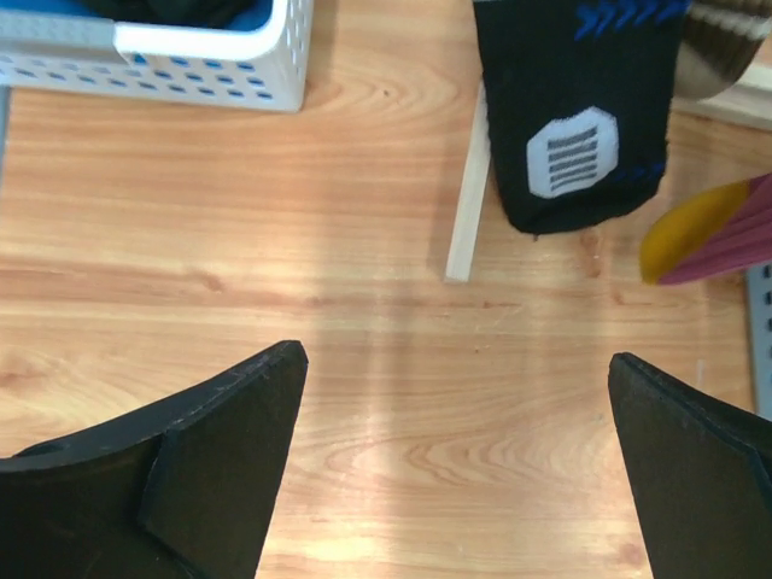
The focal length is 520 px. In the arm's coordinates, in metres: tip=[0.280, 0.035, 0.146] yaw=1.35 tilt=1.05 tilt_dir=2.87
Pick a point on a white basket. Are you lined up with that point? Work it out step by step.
White basket: pixel (3, 47)
Spot straight below the gripper: (436, 373)
Gap right in the picture: about -0.189 m
Gap up in the picture: about 0.129 m
Picture right, in the arm's axes = (cos(yaw), sin(yaw)) = (cos(1.35), sin(1.35)) = (0.219, 0.976)
Picture up, in the arm's axes = (-sin(yaw), cos(yaw)) = (-0.976, 0.219)
Move = gap right * picture right + gap up * picture up = -0.189 * (0.219, 0.976) + 0.129 * (-0.976, 0.219) = (-0.167, -0.156) m
Goal = tip + move = (0.280, 0.035) + (-0.167, -0.156) = (0.113, -0.121) m
Length of the move = sqrt((-0.167)^2 + (-0.156)^2) = 0.229 m
Lined up (within 0.02 m)? 0.229 >= 0.02, so no
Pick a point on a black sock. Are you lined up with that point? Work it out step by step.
Black sock: pixel (578, 54)
Spot straight below the gripper: (436, 373)
Gap right in the picture: about 0.049 m
Gap up in the picture: about 0.123 m
Picture right, in the arm's axes = (cos(yaw), sin(yaw)) = (cos(1.35), sin(1.35)) = (0.219, 0.976)
Picture up, in the arm's axes = (-sin(yaw), cos(yaw)) = (-0.976, 0.219)
Move = gap right * picture right + gap up * picture up = 0.049 * (0.219, 0.976) + 0.123 * (-0.976, 0.219) = (-0.109, 0.075) m
Goal = tip + move = (0.280, 0.035) + (-0.109, 0.075) = (0.171, 0.110) m
Length of the move = sqrt((-0.109)^2 + 0.075^2) = 0.132 m
Lined up (within 0.02 m)? 0.132 >= 0.02, so no
